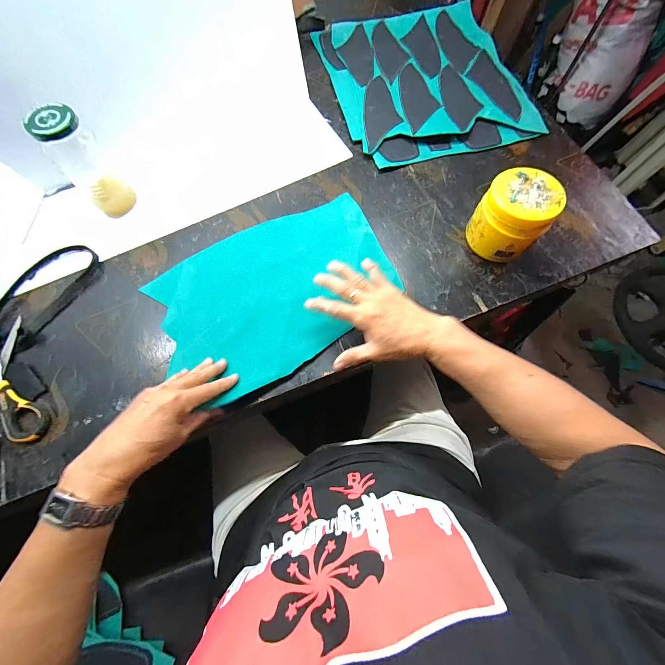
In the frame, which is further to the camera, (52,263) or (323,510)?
(52,263)

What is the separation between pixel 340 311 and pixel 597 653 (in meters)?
0.307

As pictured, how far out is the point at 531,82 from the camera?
1466mm

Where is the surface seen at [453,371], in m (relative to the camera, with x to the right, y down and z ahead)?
(0.135, 0.044, 0.335)

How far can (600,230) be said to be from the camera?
491 mm

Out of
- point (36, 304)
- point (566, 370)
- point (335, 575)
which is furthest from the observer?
point (566, 370)

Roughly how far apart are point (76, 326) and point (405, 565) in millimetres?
502

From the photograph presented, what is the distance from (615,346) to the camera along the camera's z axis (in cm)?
112.4

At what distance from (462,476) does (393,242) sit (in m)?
0.388

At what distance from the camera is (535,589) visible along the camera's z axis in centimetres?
16.7

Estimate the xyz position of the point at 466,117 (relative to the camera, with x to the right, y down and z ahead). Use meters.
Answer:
(0.248, -0.397, 0.551)

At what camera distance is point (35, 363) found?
0.414m

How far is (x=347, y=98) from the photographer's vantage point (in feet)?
1.875

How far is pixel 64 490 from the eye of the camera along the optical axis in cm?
26.8

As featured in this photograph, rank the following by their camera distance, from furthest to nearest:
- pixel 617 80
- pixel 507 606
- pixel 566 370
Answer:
pixel 617 80 → pixel 566 370 → pixel 507 606

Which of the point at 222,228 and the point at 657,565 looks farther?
the point at 222,228

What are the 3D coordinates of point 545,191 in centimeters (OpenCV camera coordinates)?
(27.7, -18.3, 38.7)

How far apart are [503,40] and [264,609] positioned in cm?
197.4

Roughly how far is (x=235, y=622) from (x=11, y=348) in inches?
18.69

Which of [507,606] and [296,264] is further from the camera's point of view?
[296,264]

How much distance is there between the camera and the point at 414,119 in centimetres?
54.5

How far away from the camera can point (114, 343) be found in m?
0.420

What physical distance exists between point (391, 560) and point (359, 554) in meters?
0.026
